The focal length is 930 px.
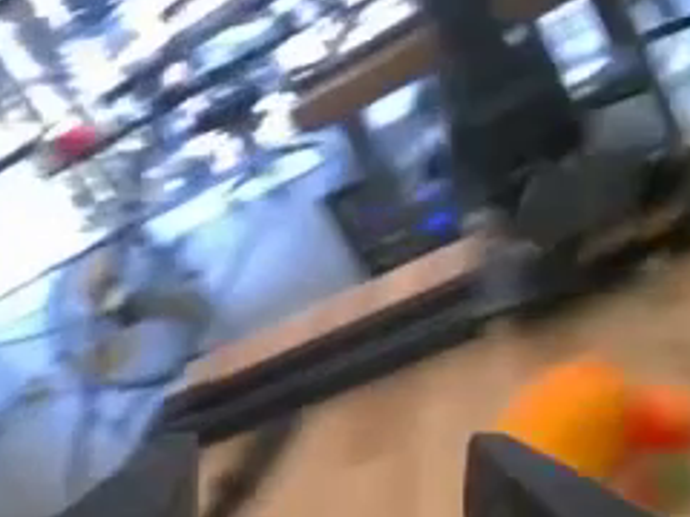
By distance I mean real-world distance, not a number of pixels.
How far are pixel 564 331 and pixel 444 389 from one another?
89 millimetres

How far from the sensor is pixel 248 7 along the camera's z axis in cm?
417.7

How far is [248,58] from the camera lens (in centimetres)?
422.8

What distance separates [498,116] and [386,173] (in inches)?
57.38

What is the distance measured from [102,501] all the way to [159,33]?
437.0 centimetres

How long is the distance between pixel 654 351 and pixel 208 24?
153.85 inches

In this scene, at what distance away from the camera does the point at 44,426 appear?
3.920m

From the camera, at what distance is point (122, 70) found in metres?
4.300

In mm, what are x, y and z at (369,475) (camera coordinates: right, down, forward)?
(14, 139, 593)

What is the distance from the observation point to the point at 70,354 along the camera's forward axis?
349.7 cm

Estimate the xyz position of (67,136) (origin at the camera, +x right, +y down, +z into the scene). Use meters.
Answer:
(-1.324, -0.578, 4.361)

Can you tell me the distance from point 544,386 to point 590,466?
0.053 metres

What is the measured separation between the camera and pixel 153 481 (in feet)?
0.285

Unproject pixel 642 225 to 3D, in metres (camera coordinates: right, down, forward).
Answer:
(0.075, -0.008, 0.247)

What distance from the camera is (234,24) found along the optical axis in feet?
13.780

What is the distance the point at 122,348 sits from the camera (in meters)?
3.462

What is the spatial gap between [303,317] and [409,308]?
16.7 cm

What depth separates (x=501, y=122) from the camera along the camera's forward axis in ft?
1.938
